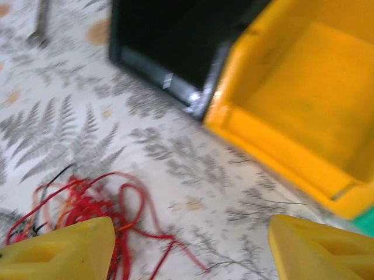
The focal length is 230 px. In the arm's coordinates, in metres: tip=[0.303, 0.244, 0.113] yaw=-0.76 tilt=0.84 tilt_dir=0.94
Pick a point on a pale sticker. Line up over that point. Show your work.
Pale sticker: pixel (168, 80)
Spot straight below the gripper: (207, 230)
Error right in the image ≈ -0.026 m
Error up in the image ≈ 0.117 m
Image right, in the arm's axes = (cos(yaw), sin(yaw)) = (cos(-0.76), sin(-0.76)) = (0.725, -0.689)
Image up, in the arm's axes = (-sin(yaw), cos(yaw)) = (0.689, 0.725)
Move = error right × image right + error up × image up = -0.026 × (0.725, -0.689) + 0.117 × (0.689, 0.725) = (0.062, 0.103) m
Target = tip + move = (0.303, 0.244) + (0.062, 0.103) = (0.365, 0.347) m
Distance to move = √(0.062² + 0.103²) = 0.120 m
Lined up before moving (within 0.02 m)? 0.120 ≥ 0.02, so no
